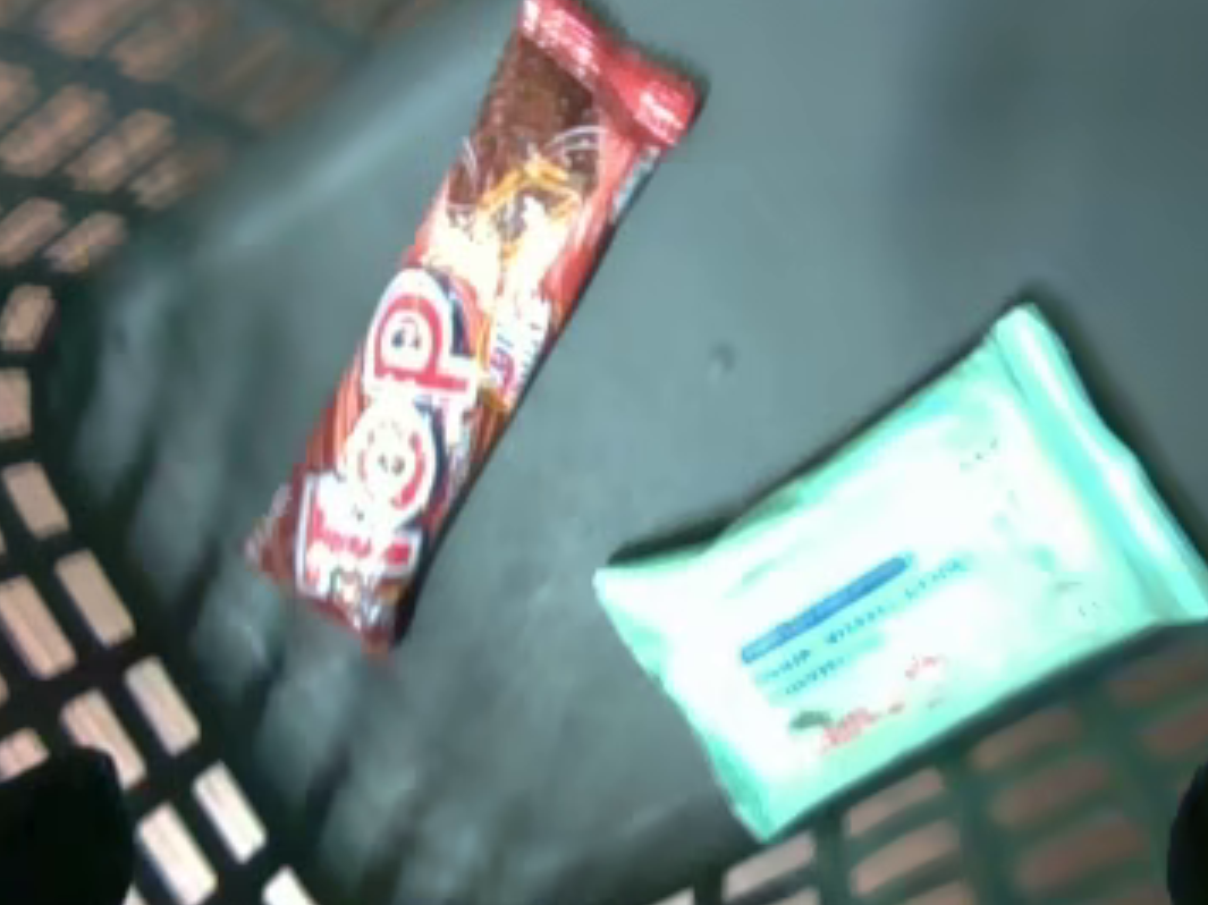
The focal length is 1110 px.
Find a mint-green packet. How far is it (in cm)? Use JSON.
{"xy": [968, 556], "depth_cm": 26.4}
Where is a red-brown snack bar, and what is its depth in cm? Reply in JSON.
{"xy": [583, 117], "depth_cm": 27.3}
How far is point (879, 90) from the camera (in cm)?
27.4
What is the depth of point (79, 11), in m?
0.21
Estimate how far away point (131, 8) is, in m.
0.22
